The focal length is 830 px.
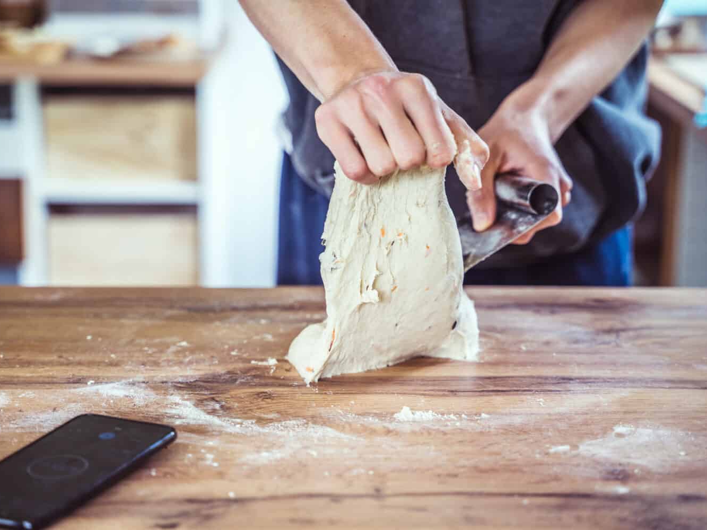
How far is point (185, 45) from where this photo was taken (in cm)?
221

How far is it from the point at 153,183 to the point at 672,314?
5.16 ft

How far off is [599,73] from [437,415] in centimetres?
57

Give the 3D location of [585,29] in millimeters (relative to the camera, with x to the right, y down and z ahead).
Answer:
(298, -303, 1072)

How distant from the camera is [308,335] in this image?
801mm

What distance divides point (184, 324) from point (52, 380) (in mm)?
179

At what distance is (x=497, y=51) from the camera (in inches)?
43.1

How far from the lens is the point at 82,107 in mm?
2138

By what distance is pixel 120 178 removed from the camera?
2191mm

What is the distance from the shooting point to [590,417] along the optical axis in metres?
0.68

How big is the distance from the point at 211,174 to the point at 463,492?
177 cm

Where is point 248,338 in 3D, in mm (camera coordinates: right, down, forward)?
(-109, 76, 863)

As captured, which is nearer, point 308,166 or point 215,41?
point 308,166

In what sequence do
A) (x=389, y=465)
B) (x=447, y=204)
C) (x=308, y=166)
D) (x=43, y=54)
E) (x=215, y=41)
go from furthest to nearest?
1. (x=215, y=41)
2. (x=43, y=54)
3. (x=308, y=166)
4. (x=447, y=204)
5. (x=389, y=465)

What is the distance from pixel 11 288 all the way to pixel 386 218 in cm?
50

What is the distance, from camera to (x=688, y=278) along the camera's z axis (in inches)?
95.2

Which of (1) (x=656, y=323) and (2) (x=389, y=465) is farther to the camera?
(1) (x=656, y=323)

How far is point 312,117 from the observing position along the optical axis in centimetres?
107

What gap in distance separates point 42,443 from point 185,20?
211cm

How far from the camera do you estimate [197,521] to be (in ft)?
1.73

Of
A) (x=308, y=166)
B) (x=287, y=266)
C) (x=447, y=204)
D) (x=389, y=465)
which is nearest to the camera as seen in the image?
(x=389, y=465)

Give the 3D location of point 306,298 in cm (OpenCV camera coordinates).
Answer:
(-6, 4, 99)

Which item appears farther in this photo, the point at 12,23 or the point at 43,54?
the point at 12,23
